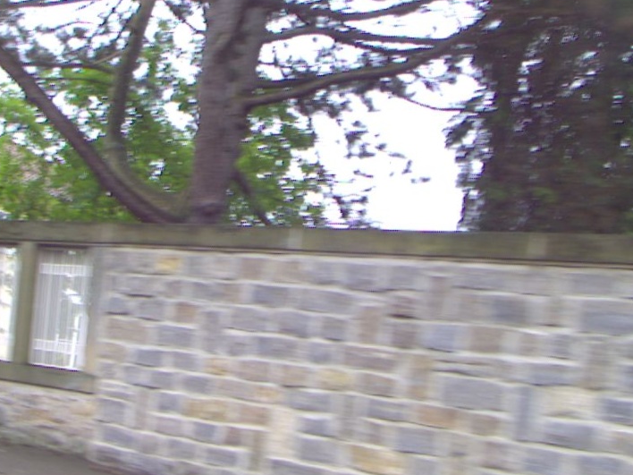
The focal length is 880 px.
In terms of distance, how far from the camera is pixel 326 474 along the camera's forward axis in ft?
23.6

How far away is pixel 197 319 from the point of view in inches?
313

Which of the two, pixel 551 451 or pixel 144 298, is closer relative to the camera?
pixel 551 451

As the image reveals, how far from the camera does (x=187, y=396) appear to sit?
790 cm

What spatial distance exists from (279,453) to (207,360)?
1.07 m

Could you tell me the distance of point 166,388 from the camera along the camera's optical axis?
26.2 feet

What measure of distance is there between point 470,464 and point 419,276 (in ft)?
4.80

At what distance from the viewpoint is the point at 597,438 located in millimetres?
6388

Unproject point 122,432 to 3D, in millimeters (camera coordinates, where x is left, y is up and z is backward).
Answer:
(1849, -1774, -8130)

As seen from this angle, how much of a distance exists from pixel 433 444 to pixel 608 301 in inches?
63.9

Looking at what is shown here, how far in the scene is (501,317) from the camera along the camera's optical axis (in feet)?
22.4

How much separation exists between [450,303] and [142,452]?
317 cm

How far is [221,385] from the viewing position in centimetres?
775

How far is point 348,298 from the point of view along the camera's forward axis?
739 centimetres

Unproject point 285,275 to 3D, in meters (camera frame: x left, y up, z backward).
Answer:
(0.28, -0.31, -7.66)

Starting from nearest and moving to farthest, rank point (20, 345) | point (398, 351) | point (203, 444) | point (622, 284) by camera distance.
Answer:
point (622, 284) → point (398, 351) → point (203, 444) → point (20, 345)

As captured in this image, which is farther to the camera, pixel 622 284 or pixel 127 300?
pixel 127 300

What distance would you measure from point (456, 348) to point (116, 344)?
10.8 ft

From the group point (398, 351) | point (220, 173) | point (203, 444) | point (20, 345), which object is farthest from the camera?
point (220, 173)

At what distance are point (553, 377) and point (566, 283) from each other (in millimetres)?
668

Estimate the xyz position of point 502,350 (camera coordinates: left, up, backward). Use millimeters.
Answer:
(-1386, -824, -6768)

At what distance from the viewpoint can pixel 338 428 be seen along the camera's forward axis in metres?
7.22

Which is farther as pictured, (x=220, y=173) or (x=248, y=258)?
(x=220, y=173)
